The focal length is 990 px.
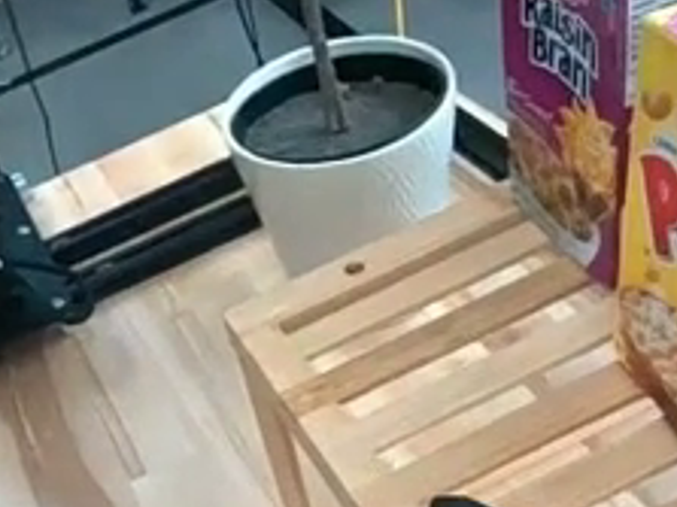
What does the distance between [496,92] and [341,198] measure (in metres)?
1.88

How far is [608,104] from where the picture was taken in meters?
0.34

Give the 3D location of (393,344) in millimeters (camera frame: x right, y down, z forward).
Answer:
(19, 34, 378)

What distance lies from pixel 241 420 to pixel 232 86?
2128 millimetres

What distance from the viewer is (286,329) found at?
1.298ft

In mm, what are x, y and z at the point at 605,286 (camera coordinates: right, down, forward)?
(93, 13, 383)

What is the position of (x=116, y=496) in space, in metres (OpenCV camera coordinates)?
(-0.128, 0.141, 0.554)

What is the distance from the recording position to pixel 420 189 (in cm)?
56.8

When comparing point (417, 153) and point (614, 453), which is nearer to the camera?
point (614, 453)

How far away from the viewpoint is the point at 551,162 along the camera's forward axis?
1.271 feet

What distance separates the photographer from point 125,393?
24.38 inches

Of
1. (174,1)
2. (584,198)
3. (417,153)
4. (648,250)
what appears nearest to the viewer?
(648,250)

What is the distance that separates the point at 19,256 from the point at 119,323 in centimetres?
9.2

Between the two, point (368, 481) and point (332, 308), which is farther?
point (332, 308)

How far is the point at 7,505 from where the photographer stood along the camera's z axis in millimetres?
557

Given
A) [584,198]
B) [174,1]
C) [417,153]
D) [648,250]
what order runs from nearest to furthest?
[648,250]
[584,198]
[417,153]
[174,1]

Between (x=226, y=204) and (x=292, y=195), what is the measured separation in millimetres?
200

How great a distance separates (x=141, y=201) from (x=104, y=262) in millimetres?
67

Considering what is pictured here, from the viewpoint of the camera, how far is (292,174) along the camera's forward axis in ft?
1.78

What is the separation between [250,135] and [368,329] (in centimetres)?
24.7

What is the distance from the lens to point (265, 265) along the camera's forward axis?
2.294 ft

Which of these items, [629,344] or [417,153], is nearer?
[629,344]

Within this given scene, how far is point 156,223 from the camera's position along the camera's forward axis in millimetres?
744
